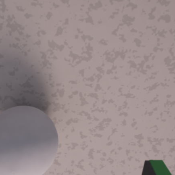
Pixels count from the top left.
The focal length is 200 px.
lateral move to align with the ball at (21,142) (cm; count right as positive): -2.6
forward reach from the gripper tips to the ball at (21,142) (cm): 4.7
